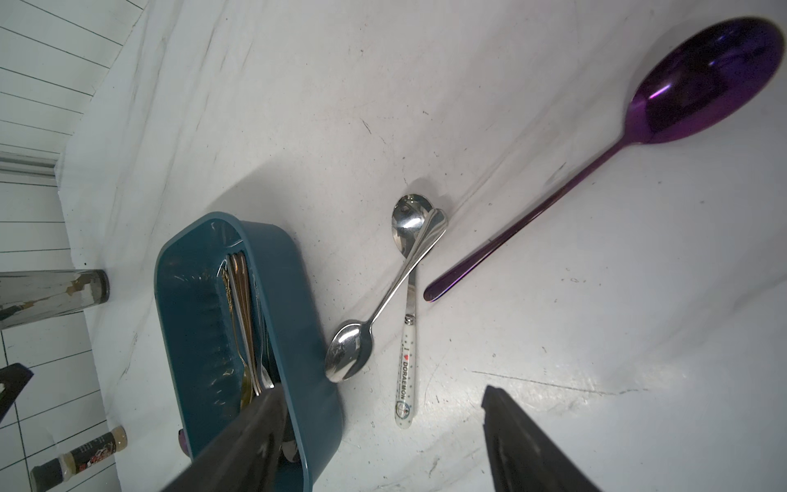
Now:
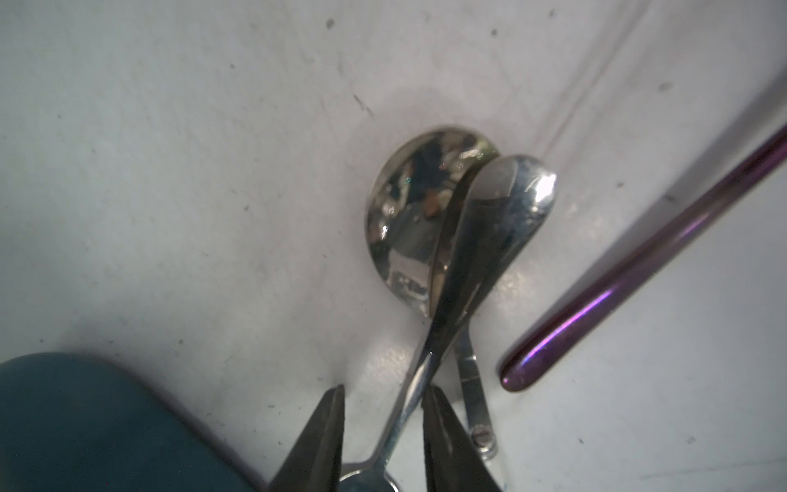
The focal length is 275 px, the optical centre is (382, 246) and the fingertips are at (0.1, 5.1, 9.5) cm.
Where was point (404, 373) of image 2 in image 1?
[391, 281]
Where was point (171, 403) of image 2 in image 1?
[302, 264]
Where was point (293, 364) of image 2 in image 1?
[353, 264]
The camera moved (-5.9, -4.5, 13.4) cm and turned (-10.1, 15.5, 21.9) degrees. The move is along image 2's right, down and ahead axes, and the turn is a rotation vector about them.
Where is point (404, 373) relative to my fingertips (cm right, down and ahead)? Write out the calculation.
Same point in image 1: (391, 281)
Lens distortion: small
Corrected for the turn = (391, 281) rotated by (10.1, -15.5, -21.9) degrees = (321, 242)
Shift in y = 242 − 373 = -131 px
Pixels from centre = 242 − 246 = -4 px
Depth = (focal length × move down − pixels from centre × move ahead) ÷ shift = (275 × (-4.5) − (-4) × 13.4) ÷ (-131) = (-1237.5 − (-53.6)) ÷ (-131) = -1183.9 ÷ (-131) = 9.0 cm
Right of the camera ≈ 0.7 cm
Down from the camera ≈ 3.9 cm
Offset = (right, down, depth) − fingertips = (0.7, 3.9, 9.0) − (0.1, 5.1, 9.5) = (0.6, -1.2, -0.5) cm
Is that point where the fingertips would close? maybe
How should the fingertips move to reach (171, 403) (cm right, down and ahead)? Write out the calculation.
Same point in image 1: (302, 264)
Lens distortion: small
Corrected for the turn = (302, 264) rotated by (10.1, -15.5, -21.9) degrees = (220, 263)
Shift in y = 263 − 403 = -140 px
Pixels from centre = 263 − 246 = 17 px
Depth = (focal length × move down − pixels from centre × move ahead) ÷ shift = (275 × (-4.5) − 17 × 13.4) ÷ (-140) = (-1237.5 − 227.8) ÷ (-140) = -1465.3 ÷ (-140) = 10.5 cm
Right of the camera ≈ -8.0 cm
Down from the camera ≈ 5.6 cm
Offset = (right, down, depth) − fingertips = (-8.0, 5.6, 10.5) − (0.1, 5.1, 9.5) = (-8.1, 0.5, 1.0) cm
Is that point where the fingertips would close? no
